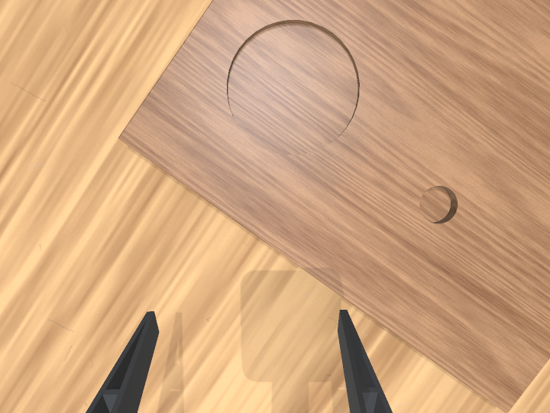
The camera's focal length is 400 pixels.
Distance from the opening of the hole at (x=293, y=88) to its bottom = 3 millimeters
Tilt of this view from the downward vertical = 4°
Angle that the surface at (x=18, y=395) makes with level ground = 0°
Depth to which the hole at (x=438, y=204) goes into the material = 6 millimeters
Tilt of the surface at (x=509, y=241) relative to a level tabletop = 0°
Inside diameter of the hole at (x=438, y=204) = 15 millimeters
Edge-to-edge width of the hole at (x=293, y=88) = 52 millimeters
